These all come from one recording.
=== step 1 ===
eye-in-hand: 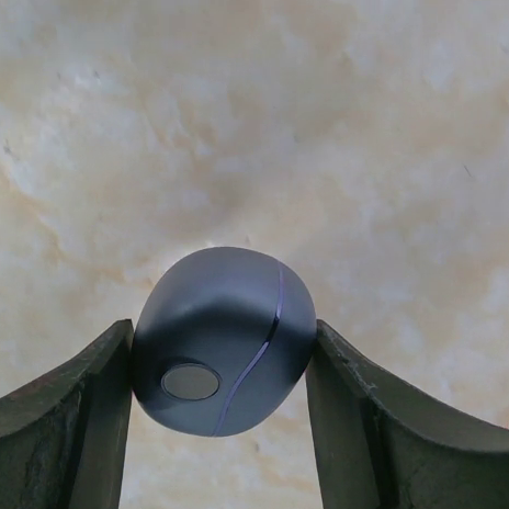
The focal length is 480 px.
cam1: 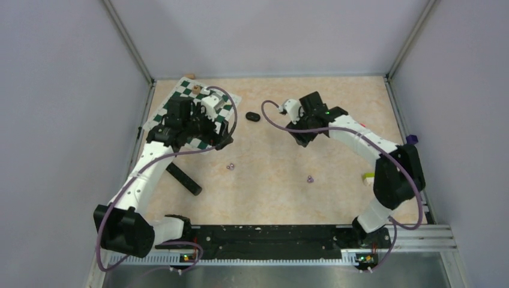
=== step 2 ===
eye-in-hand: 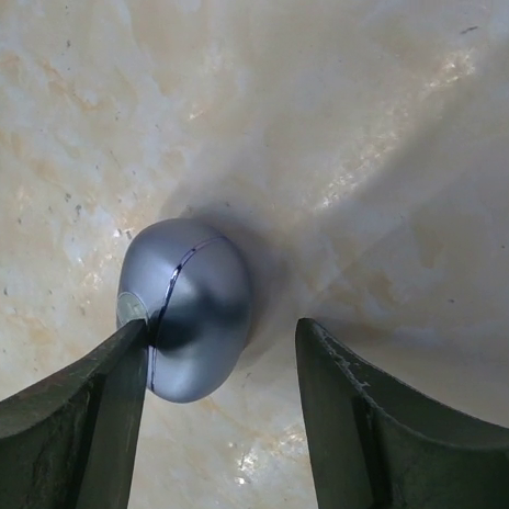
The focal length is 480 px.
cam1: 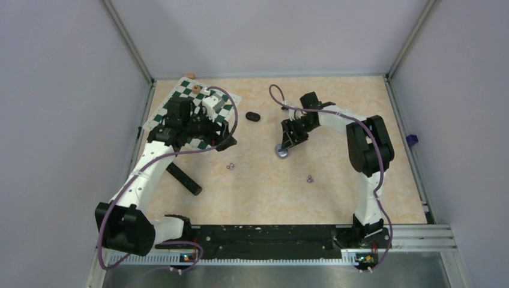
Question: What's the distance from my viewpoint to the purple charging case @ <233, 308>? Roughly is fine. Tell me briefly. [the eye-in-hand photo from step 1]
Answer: It's about 116 mm away.

